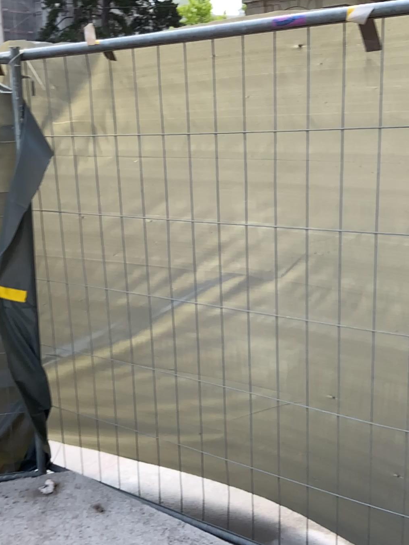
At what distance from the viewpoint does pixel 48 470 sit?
2781 mm

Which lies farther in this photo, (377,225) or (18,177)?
(18,177)

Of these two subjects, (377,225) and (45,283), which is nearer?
(377,225)

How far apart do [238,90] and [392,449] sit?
1.42 m

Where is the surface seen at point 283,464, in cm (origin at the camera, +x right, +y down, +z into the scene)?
(34, 82, 275)

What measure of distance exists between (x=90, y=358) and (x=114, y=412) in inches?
11.3

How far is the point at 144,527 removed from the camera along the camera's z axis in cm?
230

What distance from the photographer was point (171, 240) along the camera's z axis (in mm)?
2732

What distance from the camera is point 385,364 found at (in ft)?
7.80

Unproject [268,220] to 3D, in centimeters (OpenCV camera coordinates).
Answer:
(24, -20, 243)

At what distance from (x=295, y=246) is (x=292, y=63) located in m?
0.68

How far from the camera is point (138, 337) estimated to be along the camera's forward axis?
9.67 ft

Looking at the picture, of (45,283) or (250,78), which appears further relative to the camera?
(45,283)

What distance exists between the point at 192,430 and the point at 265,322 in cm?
68

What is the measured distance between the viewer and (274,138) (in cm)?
224

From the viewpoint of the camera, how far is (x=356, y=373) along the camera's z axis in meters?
2.46

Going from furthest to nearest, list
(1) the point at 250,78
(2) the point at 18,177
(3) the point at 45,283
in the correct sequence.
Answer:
(3) the point at 45,283, (2) the point at 18,177, (1) the point at 250,78

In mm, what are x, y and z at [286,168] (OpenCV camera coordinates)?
(289, -367, 2279)

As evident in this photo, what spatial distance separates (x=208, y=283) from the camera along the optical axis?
270 centimetres

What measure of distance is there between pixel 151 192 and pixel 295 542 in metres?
1.54

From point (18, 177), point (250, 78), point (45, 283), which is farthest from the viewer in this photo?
point (45, 283)

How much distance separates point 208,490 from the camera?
2900 mm

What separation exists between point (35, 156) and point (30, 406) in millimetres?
1105
